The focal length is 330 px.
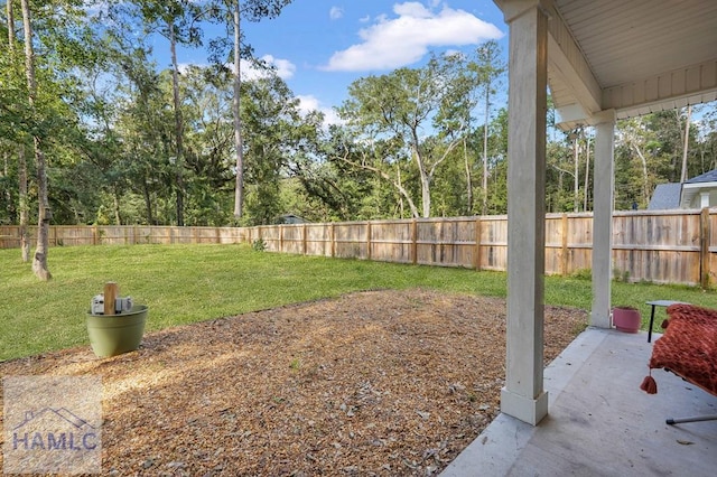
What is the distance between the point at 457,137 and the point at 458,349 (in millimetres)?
16717

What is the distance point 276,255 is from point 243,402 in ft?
35.8

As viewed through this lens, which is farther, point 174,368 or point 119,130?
point 119,130

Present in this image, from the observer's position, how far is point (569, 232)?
23.3 feet

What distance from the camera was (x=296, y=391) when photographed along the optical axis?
2303 millimetres

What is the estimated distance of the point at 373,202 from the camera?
21703mm

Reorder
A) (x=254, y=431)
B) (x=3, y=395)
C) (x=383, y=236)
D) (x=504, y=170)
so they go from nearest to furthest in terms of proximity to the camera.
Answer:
(x=254, y=431) < (x=3, y=395) < (x=383, y=236) < (x=504, y=170)

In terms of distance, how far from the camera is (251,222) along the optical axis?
843 inches

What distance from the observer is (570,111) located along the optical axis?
347 centimetres

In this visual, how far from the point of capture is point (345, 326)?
12.6 ft

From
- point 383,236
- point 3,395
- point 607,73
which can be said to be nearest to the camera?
point 3,395

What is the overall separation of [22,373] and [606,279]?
537cm

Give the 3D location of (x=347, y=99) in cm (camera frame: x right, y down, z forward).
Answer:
(-55, -714, 1698)

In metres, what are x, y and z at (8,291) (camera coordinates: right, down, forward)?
(-6.47, 0.98, 6.12)

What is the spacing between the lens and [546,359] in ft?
9.05

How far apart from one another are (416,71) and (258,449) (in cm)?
1678

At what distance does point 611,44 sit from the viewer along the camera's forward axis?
8.21ft

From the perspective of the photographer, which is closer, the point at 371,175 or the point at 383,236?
the point at 383,236

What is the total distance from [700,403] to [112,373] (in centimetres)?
405

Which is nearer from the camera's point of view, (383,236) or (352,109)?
(383,236)

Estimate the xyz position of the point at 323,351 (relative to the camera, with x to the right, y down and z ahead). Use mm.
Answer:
(-326, 1041, 3066)

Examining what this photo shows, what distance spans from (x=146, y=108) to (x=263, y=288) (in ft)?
57.1

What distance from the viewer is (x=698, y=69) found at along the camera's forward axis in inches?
112
